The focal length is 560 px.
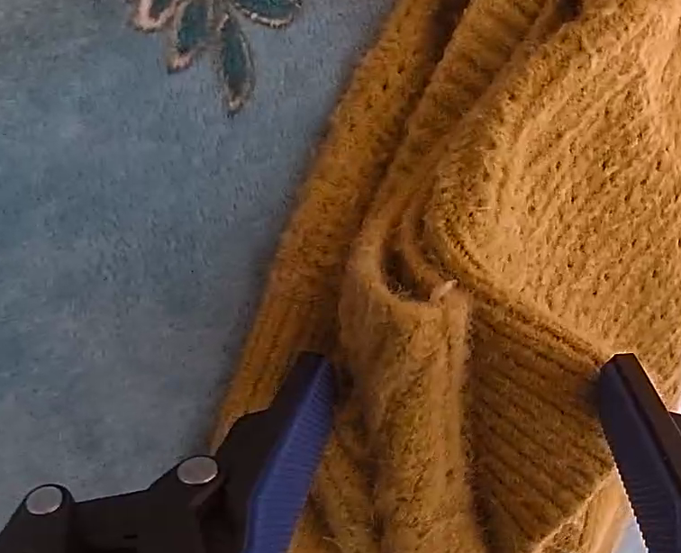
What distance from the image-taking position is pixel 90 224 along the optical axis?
0.406 feet

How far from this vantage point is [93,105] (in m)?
0.12

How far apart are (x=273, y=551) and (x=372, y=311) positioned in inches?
2.42

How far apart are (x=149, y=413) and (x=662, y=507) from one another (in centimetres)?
11.5

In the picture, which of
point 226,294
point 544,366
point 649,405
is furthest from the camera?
point 226,294

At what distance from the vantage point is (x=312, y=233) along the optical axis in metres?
0.16

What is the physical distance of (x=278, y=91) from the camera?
0.16 metres

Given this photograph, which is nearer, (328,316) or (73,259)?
(73,259)

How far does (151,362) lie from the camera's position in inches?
5.25

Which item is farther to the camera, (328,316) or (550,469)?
(328,316)

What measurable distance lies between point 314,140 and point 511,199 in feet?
0.21

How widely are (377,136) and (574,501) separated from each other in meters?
0.12

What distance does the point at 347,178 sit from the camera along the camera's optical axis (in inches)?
6.37

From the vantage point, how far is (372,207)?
0.511 feet

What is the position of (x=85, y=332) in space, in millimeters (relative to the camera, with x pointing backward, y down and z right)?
(-123, 15, -62)

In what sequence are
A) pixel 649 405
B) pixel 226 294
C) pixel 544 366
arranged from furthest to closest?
pixel 226 294, pixel 544 366, pixel 649 405

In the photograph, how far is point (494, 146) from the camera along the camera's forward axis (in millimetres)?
128

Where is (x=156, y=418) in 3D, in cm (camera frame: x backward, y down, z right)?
(-13.3, 3.6, -4.8)

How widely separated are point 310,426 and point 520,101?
0.304 feet

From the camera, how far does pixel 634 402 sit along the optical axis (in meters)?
0.09

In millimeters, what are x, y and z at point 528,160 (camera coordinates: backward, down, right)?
(-133, -29, 47)

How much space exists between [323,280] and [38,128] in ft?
0.28
